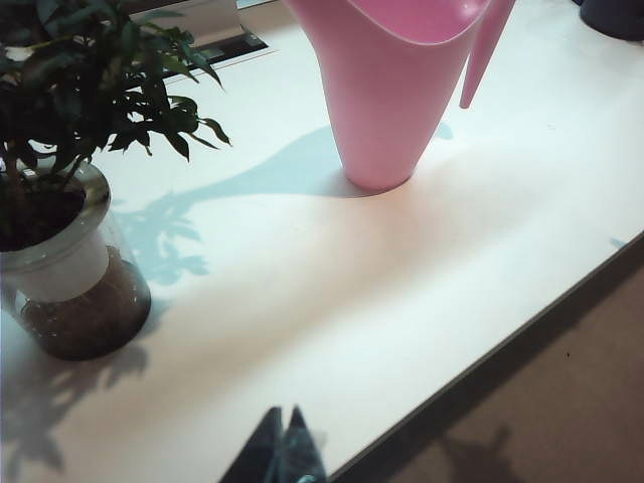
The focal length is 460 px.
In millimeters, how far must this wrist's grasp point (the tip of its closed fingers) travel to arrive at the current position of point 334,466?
278

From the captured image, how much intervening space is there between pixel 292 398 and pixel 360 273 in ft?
0.463

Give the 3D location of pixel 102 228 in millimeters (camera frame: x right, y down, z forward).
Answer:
(-172, -10, 346)

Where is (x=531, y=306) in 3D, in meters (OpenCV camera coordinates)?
(0.191, 0.061, 0.437)

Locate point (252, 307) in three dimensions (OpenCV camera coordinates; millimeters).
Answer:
(-73, 61, 427)

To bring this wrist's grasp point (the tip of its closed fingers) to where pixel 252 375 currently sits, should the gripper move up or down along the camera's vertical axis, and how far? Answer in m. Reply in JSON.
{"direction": "down", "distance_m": 0.074}

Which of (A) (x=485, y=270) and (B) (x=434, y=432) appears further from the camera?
(B) (x=434, y=432)

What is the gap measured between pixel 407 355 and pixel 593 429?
3.081 feet

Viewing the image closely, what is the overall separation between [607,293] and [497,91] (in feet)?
3.069

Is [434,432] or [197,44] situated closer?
[197,44]

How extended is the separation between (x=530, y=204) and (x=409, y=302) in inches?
8.04

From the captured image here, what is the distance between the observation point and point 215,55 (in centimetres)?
72.0

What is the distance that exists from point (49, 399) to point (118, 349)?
0.061 meters

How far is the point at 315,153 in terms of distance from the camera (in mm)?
574

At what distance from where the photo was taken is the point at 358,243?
48.1cm

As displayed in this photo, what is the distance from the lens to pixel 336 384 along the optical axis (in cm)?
38.2

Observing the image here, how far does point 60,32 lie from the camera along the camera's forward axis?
0.214 m

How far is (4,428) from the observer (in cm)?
35.1

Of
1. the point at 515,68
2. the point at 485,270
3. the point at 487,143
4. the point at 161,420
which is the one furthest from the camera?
the point at 515,68

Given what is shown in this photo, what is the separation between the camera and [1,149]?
253 millimetres

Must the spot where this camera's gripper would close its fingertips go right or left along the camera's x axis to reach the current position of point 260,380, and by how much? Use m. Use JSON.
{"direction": "left", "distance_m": 0.050}

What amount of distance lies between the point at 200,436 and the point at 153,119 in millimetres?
236

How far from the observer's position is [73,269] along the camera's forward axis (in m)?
0.323

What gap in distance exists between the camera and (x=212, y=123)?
1.137 ft

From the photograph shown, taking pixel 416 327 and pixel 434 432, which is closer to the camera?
pixel 416 327

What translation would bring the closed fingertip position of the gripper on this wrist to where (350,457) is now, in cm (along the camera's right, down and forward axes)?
(2.4, 12.4, 25.1)

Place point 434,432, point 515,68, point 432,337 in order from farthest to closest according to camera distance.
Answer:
point 434,432, point 515,68, point 432,337
